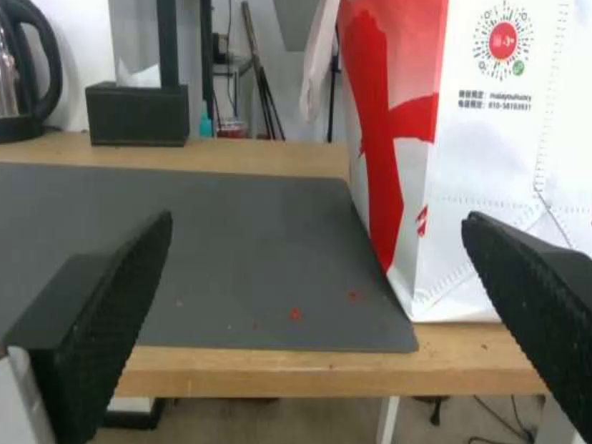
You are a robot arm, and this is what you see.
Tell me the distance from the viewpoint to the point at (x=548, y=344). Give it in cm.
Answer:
8.6
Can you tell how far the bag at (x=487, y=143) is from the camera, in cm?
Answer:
28.7
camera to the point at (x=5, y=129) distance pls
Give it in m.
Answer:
0.728
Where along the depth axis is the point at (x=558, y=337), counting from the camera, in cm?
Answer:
8.2
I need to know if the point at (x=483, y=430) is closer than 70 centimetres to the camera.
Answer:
No.
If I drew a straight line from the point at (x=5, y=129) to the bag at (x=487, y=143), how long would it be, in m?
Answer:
0.903
